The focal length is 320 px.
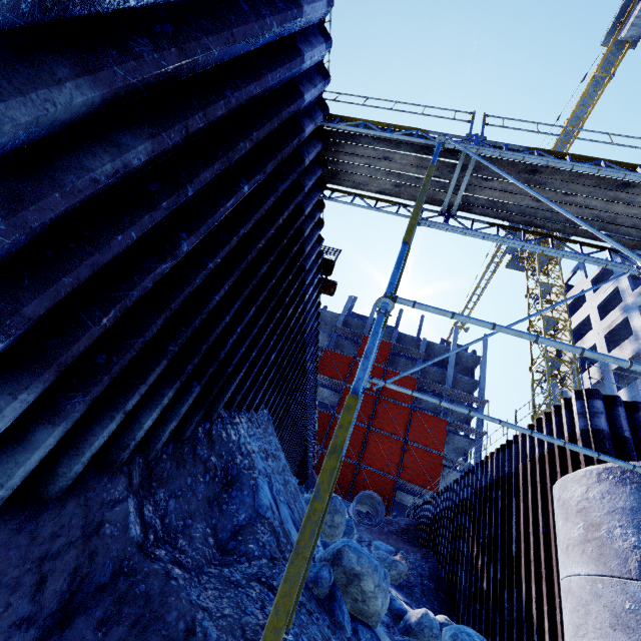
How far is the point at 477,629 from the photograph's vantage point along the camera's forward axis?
10305 mm

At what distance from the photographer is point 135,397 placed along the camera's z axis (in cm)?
337

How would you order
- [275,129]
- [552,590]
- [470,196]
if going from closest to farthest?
1. [275,129]
2. [470,196]
3. [552,590]

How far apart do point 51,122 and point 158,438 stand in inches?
134

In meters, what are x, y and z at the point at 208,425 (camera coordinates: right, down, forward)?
(-1.79, 1.68, 5.14)

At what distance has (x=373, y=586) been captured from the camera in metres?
4.66

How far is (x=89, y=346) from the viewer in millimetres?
2730

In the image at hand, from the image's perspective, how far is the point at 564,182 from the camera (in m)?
5.66

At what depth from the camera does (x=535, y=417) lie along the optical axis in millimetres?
26359

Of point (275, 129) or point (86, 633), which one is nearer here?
point (86, 633)

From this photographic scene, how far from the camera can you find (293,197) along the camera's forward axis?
19.2 ft

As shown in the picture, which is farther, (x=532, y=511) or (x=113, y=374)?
(x=532, y=511)

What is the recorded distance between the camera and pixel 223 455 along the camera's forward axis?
5.03 meters

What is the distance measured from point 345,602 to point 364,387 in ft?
10.3

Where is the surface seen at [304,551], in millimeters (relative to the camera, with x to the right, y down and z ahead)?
(-84, 1247, 1731)

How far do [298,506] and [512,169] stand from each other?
25.3 feet

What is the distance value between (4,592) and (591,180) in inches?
340

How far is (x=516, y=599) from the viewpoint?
349 inches

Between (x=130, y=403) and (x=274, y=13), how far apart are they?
4668mm

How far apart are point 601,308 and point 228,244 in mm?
41512

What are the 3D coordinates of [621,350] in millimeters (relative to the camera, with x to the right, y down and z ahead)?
(25501, 2503, 27156)

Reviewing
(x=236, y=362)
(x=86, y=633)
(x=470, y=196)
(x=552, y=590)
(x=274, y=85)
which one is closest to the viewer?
(x=86, y=633)

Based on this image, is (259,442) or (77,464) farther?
(259,442)
